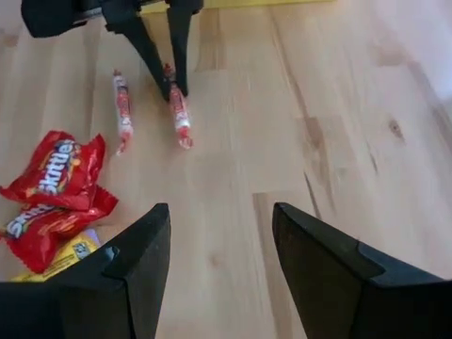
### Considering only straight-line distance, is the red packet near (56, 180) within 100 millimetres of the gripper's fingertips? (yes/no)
No.

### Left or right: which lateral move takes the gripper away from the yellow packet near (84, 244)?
Right.

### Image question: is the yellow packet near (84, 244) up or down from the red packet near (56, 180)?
Down.

